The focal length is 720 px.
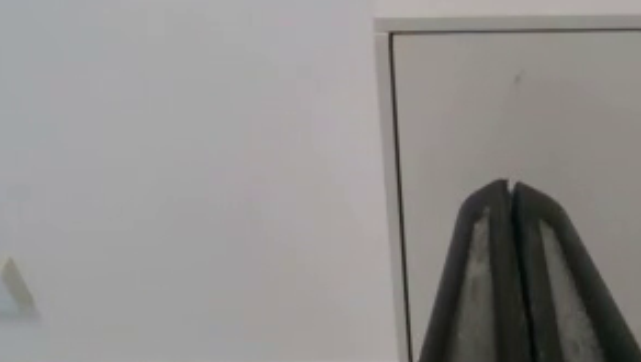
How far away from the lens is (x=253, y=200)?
2.912 ft

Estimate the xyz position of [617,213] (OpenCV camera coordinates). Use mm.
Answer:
(221, 24, 509)

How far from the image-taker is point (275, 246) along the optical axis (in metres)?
0.93

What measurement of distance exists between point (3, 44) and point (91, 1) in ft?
0.36

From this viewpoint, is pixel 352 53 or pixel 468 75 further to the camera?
pixel 352 53

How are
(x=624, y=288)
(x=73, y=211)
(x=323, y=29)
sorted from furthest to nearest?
(x=73, y=211)
(x=323, y=29)
(x=624, y=288)

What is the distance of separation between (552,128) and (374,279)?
19.87 inches

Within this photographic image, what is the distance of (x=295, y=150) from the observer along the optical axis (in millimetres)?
836

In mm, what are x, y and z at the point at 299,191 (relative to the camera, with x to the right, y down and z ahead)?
(-22, 14, 870)

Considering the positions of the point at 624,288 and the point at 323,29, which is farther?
the point at 323,29

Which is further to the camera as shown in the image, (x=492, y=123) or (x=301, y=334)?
(x=301, y=334)

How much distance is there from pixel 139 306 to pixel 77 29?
1.304 feet

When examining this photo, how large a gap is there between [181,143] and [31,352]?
0.46 metres

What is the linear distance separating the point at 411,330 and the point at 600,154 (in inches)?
8.41

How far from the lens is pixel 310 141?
0.82 m

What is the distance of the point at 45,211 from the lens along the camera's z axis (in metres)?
0.93

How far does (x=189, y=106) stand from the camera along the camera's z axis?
0.82m

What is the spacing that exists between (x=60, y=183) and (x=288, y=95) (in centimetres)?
30.2

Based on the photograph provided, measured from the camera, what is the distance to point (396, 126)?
47.0 cm

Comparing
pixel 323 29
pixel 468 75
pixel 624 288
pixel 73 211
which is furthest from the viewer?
pixel 73 211

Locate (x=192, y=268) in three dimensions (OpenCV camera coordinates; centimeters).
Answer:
(-16.1, 11.5, 96.6)

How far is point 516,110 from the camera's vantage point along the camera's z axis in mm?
462

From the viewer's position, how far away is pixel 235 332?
1.03 meters
